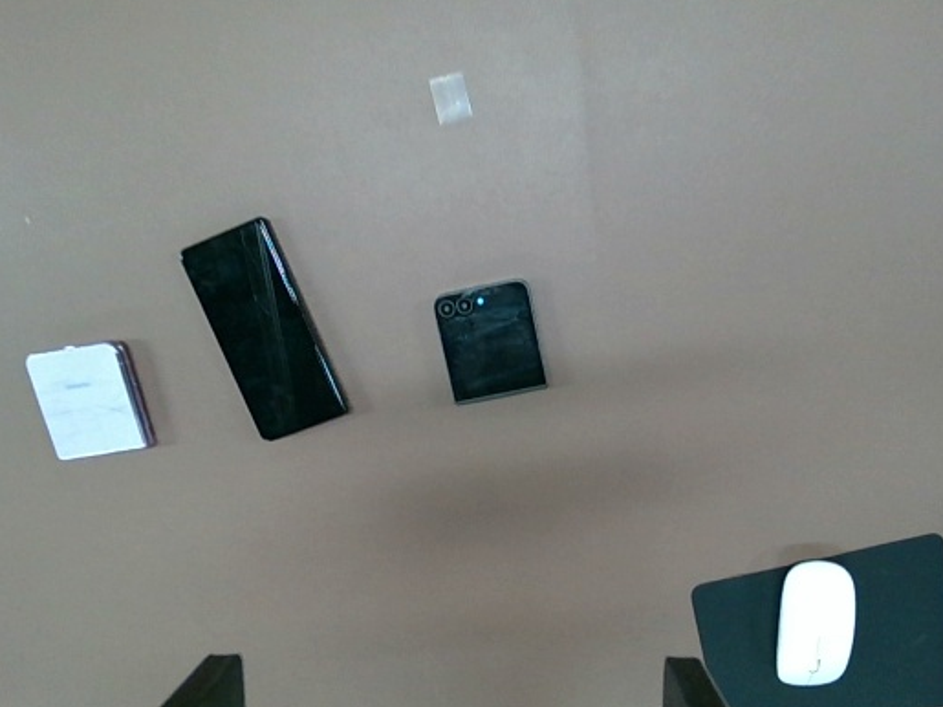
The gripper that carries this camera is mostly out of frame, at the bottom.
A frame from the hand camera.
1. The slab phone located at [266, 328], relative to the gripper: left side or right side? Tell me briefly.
Should be left.
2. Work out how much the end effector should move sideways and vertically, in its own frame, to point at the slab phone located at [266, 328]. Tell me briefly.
The gripper should go 6.6 inches left and 3.4 inches up.
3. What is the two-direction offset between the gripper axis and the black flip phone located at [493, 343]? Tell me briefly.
I'd say 0.2 inches right and 3.0 inches up.
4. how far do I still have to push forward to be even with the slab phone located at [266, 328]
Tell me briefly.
Still 14.9 inches.
